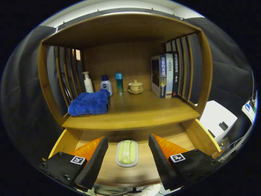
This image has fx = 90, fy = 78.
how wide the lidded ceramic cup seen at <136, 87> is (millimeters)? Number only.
80
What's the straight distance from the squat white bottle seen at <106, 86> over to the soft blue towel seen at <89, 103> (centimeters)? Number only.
20.5
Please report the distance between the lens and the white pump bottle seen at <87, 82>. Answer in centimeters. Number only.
46.3
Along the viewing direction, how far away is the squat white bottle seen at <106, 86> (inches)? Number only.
19.2
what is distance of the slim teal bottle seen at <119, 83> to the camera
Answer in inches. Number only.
19.0
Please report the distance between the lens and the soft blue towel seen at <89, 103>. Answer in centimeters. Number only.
31.4
